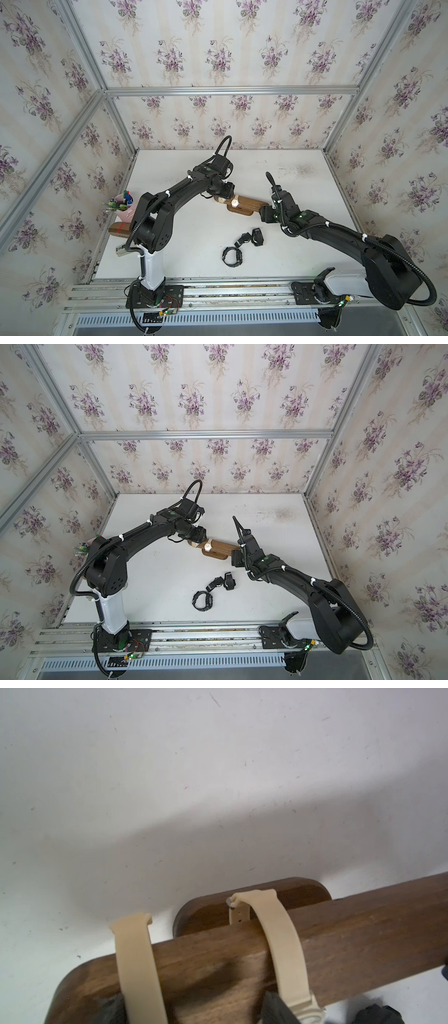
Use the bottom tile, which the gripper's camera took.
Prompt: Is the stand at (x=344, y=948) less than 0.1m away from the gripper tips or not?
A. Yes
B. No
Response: A

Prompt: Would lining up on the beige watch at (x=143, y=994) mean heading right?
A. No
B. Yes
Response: A

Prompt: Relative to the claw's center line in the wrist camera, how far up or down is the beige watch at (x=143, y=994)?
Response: Up 0.011m.

